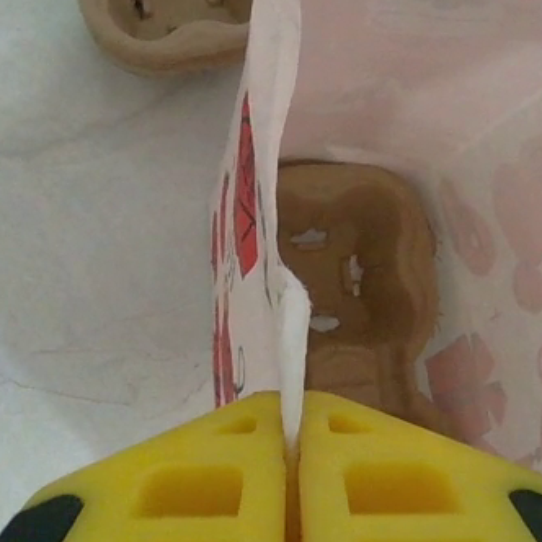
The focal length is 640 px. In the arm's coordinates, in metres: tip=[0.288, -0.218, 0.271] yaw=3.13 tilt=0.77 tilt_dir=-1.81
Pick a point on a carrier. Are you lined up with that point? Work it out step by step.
Carrier: at (353, 273)
Where the gripper would land if lowered straight down: (182, 389)
Error right in the picture ≈ 0.090 m
Error up in the picture ≈ 0.061 m
Picture right, in the arm's axes = (cos(yaw), sin(yaw)) = (cos(3.13), sin(3.13)) = (-1.000, 0.012)
Picture up, in the arm's axes = (-sin(yaw), cos(yaw)) = (-0.012, -1.000)
Move = error right · picture right + error up · picture up = 0.090 · (-1.000, 0.012) + 0.061 · (-0.012, -1.000) = (-0.091, -0.060) m
Goal = tip + move = (0.288, -0.218) + (-0.091, -0.060) = (0.197, -0.278) m
Distance to move = √((-0.091)² + (-0.060)²) = 0.109 m
Lined up (within 0.02 m)? 0.109 ≥ 0.02, so no
